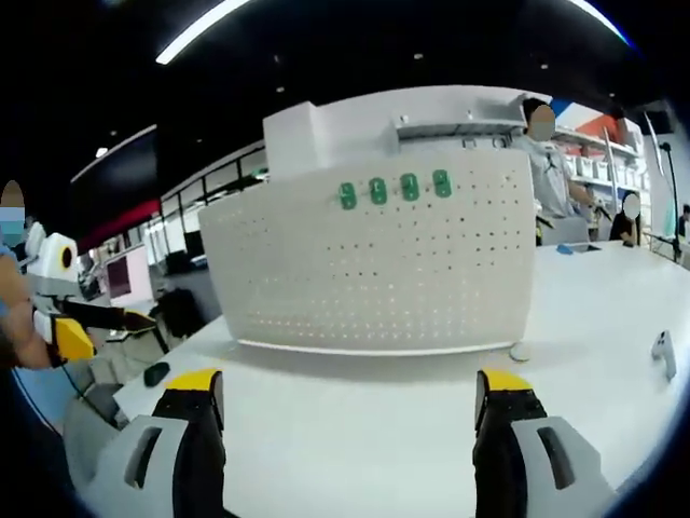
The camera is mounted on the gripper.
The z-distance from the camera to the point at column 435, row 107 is 2177 mm.
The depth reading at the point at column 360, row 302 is 421 mm.
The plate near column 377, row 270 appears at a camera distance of 393 mm.
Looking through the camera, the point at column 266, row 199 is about 413 mm away.
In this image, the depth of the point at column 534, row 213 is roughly 287 mm.
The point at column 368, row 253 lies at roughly 389 mm from the camera.
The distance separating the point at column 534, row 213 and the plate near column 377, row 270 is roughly 302 mm.
